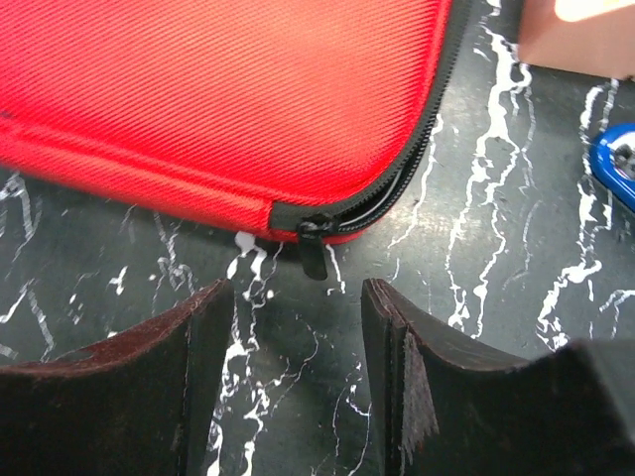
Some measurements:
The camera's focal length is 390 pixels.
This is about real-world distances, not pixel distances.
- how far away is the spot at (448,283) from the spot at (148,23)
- Approximately 7.7 inches
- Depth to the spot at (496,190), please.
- Approximately 9.0 inches
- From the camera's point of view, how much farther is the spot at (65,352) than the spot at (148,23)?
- Approximately 3.4 inches
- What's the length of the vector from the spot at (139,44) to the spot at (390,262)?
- Approximately 6.4 inches
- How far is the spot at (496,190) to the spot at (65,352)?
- Approximately 10.8 inches
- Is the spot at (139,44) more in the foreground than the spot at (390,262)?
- Yes
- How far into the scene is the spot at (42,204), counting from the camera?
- Approximately 9.3 inches
